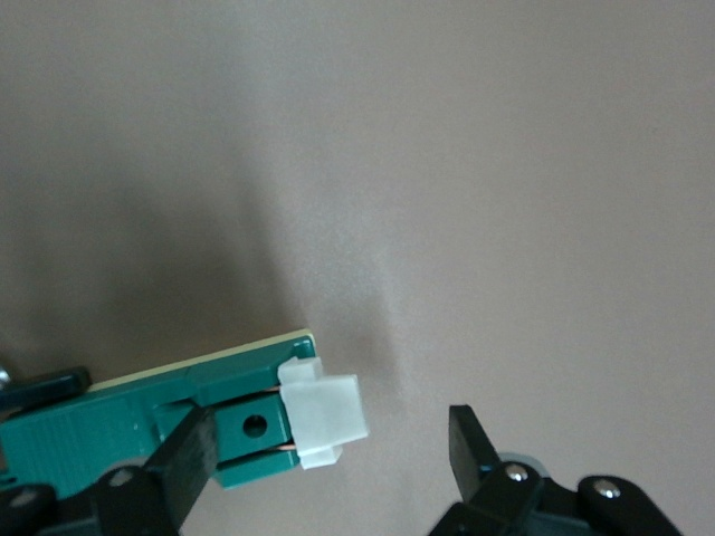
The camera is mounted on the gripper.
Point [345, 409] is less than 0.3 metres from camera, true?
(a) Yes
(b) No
a
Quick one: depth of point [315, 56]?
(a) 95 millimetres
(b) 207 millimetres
b
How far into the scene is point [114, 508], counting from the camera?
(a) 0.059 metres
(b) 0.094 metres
b
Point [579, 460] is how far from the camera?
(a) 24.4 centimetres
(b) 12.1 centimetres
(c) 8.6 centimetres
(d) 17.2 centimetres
a
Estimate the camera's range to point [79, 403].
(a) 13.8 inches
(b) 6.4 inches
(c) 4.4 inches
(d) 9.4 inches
b
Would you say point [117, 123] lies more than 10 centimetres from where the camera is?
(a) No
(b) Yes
b
